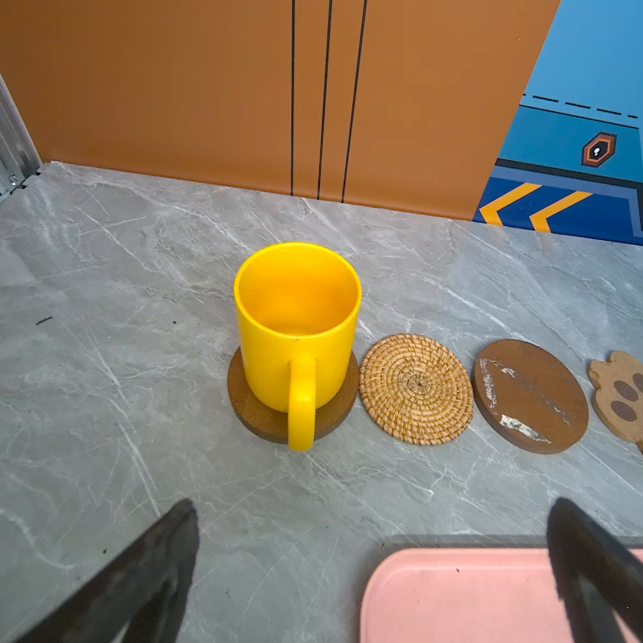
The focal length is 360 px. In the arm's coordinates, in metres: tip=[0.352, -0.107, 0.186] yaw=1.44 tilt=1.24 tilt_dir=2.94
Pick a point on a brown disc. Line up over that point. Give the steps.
Brown disc: pixel (531, 400)
Spot straight below the gripper: (313, 616)
Offset right in the picture ≈ 0.183 m
Offset up in the picture ≈ 0.145 m
Picture right, in the arm's axes = (cos(yaw), sin(yaw)) = (cos(1.44), sin(1.44)) = (0.130, 0.991)
Picture up, in the arm's axes = (-sin(yaw), cos(yaw)) = (-0.991, 0.130)
Move = offset right × picture right + offset up × picture up = 0.183 × (0.130, 0.991) + 0.145 × (-0.991, 0.130) = (-0.120, 0.200) m
New position = tip + move = (0.352, -0.107) + (-0.120, 0.200) = (0.232, 0.093) m
Length of the move = √((-0.120)² + 0.200²) = 0.233 m
Lined up already (within 0.02 m)? 0.233 ≥ 0.02, so no
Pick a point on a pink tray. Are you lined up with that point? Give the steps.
Pink tray: pixel (438, 595)
Spot straight below the gripper: (313, 616)
Offset right in the picture ≈ 0.078 m
Offset up in the picture ≈ 0.010 m
Picture right, in the arm's axes = (cos(yaw), sin(yaw)) = (cos(1.44), sin(1.44)) = (0.130, 0.991)
Picture up, in the arm's axes = (-sin(yaw), cos(yaw)) = (-0.991, 0.130)
Move = offset right × picture right + offset up × picture up = 0.078 × (0.130, 0.991) + 0.010 × (-0.991, 0.130) = (0.000, 0.079) m
New position = tip + move = (0.352, -0.107) + (0.000, 0.079) = (0.352, -0.028) m
Length of the move = √(0.000² + 0.079²) = 0.079 m
Lined up (within 0.02 m)? 0.079 ≥ 0.02, so no
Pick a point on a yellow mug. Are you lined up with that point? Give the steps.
Yellow mug: pixel (296, 284)
Spot straight below the gripper: (313, 616)
Offset right in the picture ≈ -0.039 m
Offset up in the picture ≈ 0.178 m
Picture right, in the arm's axes = (cos(yaw), sin(yaw)) = (cos(1.44), sin(1.44)) = (0.130, 0.991)
Picture up, in the arm's axes = (-sin(yaw), cos(yaw)) = (-0.991, 0.130)
Move = offset right × picture right + offset up × picture up = -0.039 × (0.130, 0.991) + 0.178 × (-0.991, 0.130) = (-0.181, -0.016) m
New position = tip + move = (0.352, -0.107) + (-0.181, -0.016) = (0.171, -0.123) m
Length of the move = √((-0.181)² + (-0.016)²) = 0.182 m
Lined up (within 0.02 m)? 0.182 ≥ 0.02, so no
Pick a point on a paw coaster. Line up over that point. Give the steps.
Paw coaster: pixel (642, 403)
Spot straight below the gripper: (313, 616)
Offset right in the picture ≈ 0.307 m
Offset up in the picture ≈ 0.156 m
Picture right, in the arm's axes = (cos(yaw), sin(yaw)) = (cos(1.44), sin(1.44)) = (0.130, 0.991)
Picture up, in the arm's axes = (-sin(yaw), cos(yaw)) = (-0.991, 0.130)
Move = offset right × picture right + offset up × picture up = 0.307 × (0.130, 0.991) + 0.156 × (-0.991, 0.130) = (-0.115, 0.325) m
New position = tip + move = (0.352, -0.107) + (-0.115, 0.325) = (0.237, 0.218) m
Length of the move = √((-0.115)² + 0.325²) = 0.345 m
Lined up already (within 0.02 m)? 0.345 ≥ 0.02, so no
